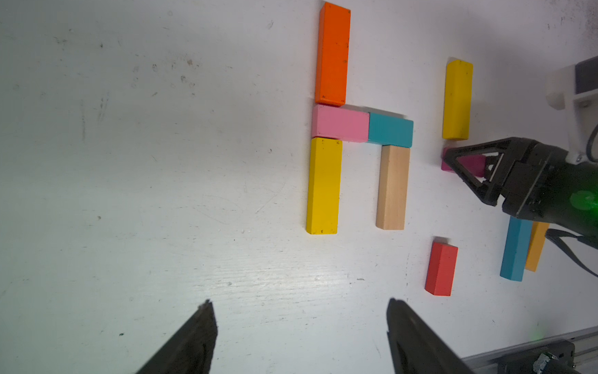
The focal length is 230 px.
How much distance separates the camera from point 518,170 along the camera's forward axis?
21.5cm

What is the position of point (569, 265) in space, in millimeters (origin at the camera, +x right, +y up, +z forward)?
(483, -131, 396)

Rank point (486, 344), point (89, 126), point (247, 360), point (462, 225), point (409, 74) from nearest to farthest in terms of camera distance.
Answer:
1. point (89, 126)
2. point (247, 360)
3. point (409, 74)
4. point (462, 225)
5. point (486, 344)

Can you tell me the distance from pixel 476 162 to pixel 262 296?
28.0 cm

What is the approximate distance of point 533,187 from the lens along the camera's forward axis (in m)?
0.205

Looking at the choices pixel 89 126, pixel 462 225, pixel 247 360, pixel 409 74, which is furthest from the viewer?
pixel 462 225

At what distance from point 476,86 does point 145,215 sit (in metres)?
0.409

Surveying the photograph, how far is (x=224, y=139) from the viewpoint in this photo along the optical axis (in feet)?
0.686

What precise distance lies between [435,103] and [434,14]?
0.329 ft

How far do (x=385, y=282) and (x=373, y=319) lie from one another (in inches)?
1.71

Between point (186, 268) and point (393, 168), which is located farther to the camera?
point (393, 168)

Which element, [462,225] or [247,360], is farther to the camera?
[462,225]

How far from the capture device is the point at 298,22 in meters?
0.222

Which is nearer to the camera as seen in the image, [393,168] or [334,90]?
[334,90]

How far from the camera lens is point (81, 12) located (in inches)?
6.85

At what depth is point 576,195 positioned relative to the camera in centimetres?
18.9

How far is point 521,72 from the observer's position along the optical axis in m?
0.325

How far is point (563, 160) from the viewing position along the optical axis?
20.2cm

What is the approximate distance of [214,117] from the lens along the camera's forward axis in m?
0.205

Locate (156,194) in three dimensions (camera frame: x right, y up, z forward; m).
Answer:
(-0.118, -0.005, 0.197)

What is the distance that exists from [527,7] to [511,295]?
1.332ft

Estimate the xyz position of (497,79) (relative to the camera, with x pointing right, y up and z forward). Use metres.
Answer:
(0.278, 0.141, 0.310)

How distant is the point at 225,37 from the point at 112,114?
0.109 metres
